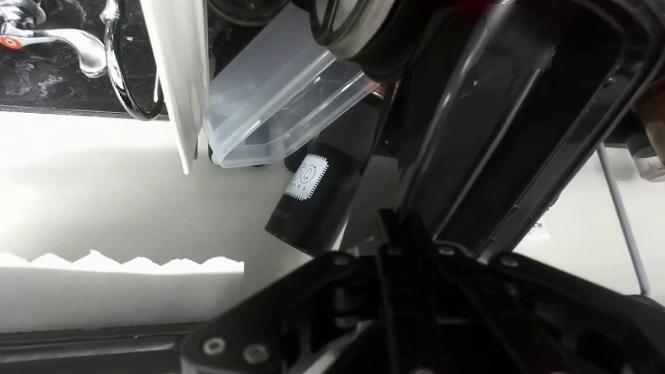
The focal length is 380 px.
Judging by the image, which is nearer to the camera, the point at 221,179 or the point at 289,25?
the point at 289,25

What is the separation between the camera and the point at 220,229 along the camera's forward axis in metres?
0.407

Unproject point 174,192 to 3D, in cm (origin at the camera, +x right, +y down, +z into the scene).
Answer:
(-17.0, 0.4, 41.2)

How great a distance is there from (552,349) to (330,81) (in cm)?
32.8

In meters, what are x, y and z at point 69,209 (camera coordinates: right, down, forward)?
(-0.266, 0.020, 0.387)

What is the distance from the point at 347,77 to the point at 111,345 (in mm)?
286

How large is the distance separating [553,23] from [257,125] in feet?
0.698

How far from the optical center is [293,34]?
0.928 feet

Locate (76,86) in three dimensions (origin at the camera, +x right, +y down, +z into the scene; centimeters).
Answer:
(-29.7, -11.9, 44.3)

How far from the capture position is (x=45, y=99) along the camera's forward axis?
431mm

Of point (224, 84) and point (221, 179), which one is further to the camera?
point (221, 179)

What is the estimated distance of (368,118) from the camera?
398 mm

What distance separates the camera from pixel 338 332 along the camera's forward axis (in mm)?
121

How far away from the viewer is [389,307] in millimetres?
92

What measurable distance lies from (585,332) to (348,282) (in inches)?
2.55

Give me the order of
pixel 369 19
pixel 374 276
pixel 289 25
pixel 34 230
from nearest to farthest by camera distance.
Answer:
pixel 374 276, pixel 369 19, pixel 289 25, pixel 34 230

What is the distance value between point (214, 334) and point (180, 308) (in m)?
0.193

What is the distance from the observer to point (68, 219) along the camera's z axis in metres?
0.383

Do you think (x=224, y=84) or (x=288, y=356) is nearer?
(x=288, y=356)

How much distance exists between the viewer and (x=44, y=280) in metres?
0.244

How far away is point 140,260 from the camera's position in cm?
24.9

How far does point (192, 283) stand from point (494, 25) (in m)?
0.228

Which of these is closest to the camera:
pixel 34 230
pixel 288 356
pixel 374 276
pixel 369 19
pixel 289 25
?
pixel 288 356
